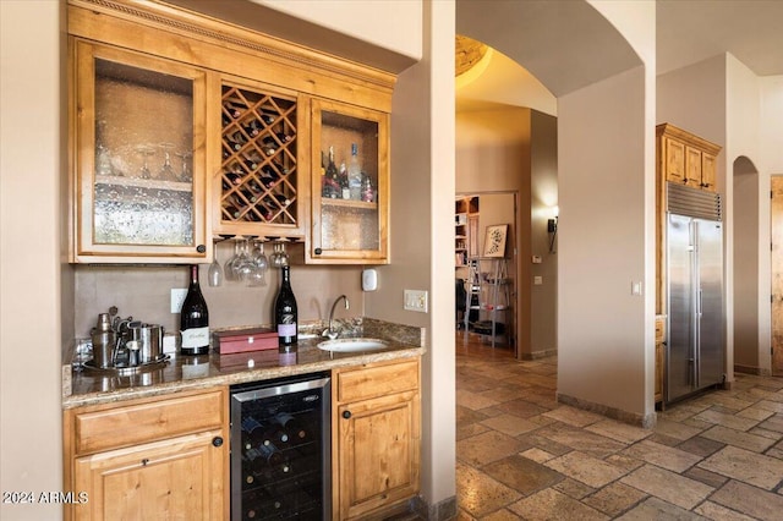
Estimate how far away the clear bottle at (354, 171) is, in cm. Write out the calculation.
Edge pixels: (353, 142), (356, 200)
True size ≈ 34.6 cm
Size in the image = √((356 - 353)² + (200 - 142)²) = 58 px
Focal length ≈ 430 px
Depth = focal length · true size / size in the image = 430 · 34.6 / 58 = 256.5 cm
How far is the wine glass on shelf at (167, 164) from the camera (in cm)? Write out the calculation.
Edge pixels: (170, 146), (164, 180)
True size ≈ 15.8 cm
Size in the image = √((170 - 164)² + (180 - 146)²) = 35 px
Depth = focal length · true size / size in the image = 430 · 15.8 / 35 = 194.1 cm
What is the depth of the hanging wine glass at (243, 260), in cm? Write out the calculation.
Edge pixels: (239, 240), (243, 280)
True size ≈ 22.3 cm
Size in the image = √((243 - 239)² + (280 - 240)²) = 40 px
Depth = focal length · true size / size in the image = 430 · 22.3 / 40 = 239.7 cm
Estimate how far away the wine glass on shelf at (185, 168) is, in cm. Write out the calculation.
Edge pixels: (184, 151), (187, 182)
True size ≈ 14.6 cm
Size in the image = √((187 - 184)² + (182 - 151)²) = 31 px
Depth = focal length · true size / size in the image = 430 · 14.6 / 31 = 202.5 cm
